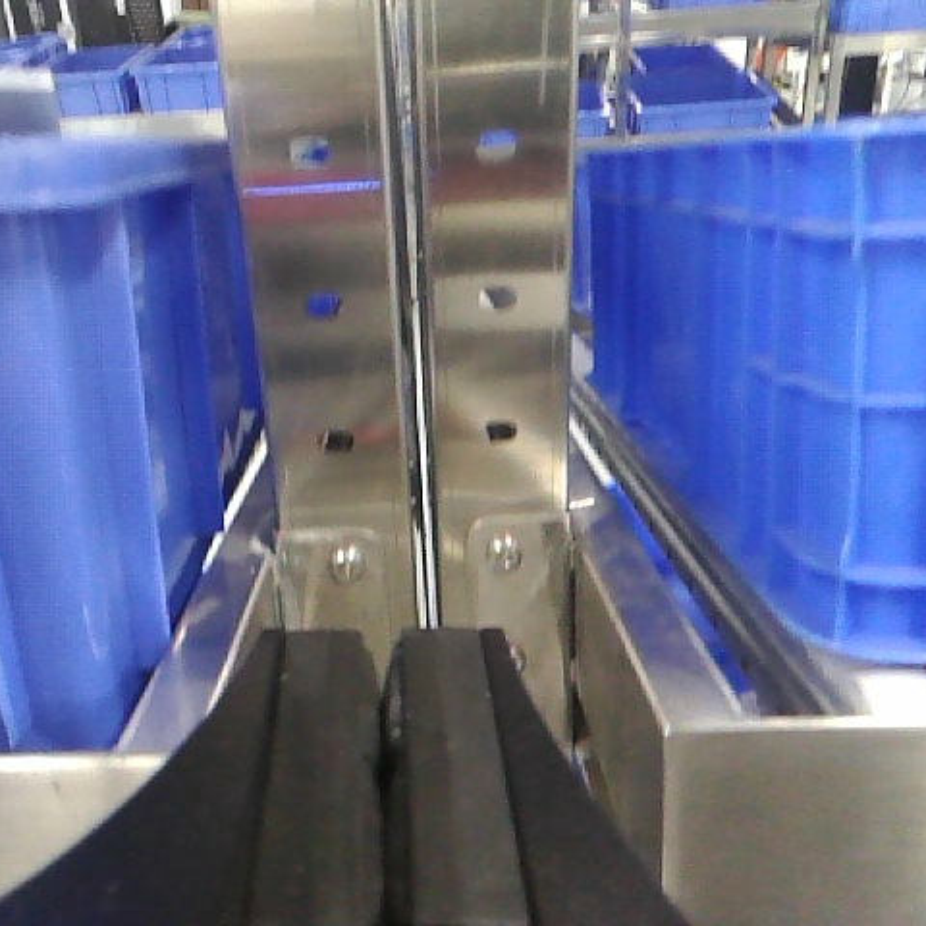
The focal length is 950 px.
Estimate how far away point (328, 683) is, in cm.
9.8
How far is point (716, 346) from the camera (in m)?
0.380
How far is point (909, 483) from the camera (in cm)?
27.5
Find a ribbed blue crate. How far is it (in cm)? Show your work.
Position in the image: (799, 284)
Opposite edges: (796, 132), (796, 627)
Apparent span = 627 − 132 = 495 px
Physical span ≈ 15.8 cm
Distance from the camera = focal length × physical span ÷ apparent span = 950 × 15.8 ÷ 495 = 30.3 cm
